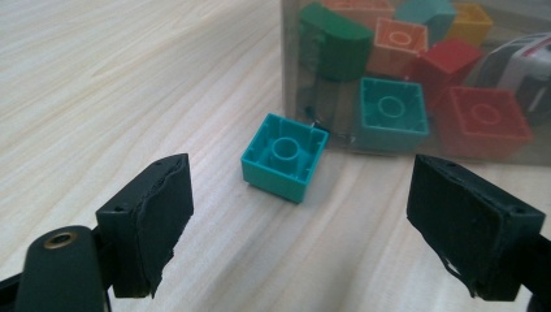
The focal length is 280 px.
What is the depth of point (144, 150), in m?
0.156
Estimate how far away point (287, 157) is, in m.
0.139
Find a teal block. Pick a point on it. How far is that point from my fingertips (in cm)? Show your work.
Where the fingertips would meet: pixel (299, 174), depth ≈ 11.4 cm
Teal block: pixel (286, 156), depth ≈ 13.9 cm
Ahead = object depth - fingertip depth = 13.9 - 11.4 = 2.5 cm
Right of the fingertips ≈ -0.4 cm
Down from the fingertips ≈ -0.7 cm
Distance = sqrt(ahead^2 + right^2 + down^2) = sqrt(2.5^2 + (-0.4)^2 + (-0.7)^2) = 2.6 cm
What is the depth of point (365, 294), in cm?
11.7
